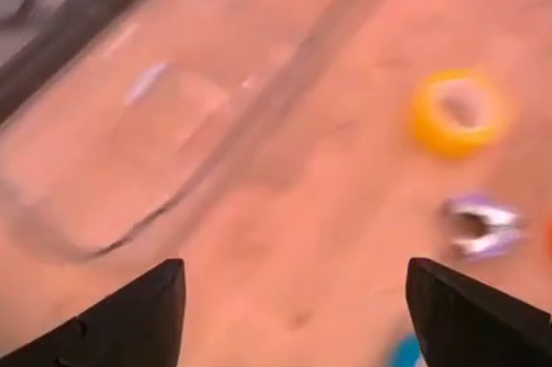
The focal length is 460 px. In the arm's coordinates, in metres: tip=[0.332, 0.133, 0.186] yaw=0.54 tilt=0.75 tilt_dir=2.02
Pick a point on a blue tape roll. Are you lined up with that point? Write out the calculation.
Blue tape roll: pixel (408, 357)
Going straight down, the gripper lands at: (243, 343)
Offset right in the image ≈ 0.096 m
Offset up in the image ≈ -0.009 m
Image right, in the arm's axes = (cos(yaw), sin(yaw)) = (cos(0.54), sin(0.54)) = (0.858, 0.514)
Image up, in the arm's axes = (-sin(yaw), cos(yaw)) = (-0.514, 0.858)
Move = offset right × image right + offset up × image up = 0.096 × (0.858, 0.514) + (-0.009) × (-0.514, 0.858) = (0.087, 0.042) m
Target = tip + move = (0.332, 0.133) + (0.087, 0.042) = (0.419, 0.175) m
Length of the move = √(0.087² + 0.042²) = 0.097 m
Lined up (within 0.02 m)? 0.097 ≥ 0.02, so no
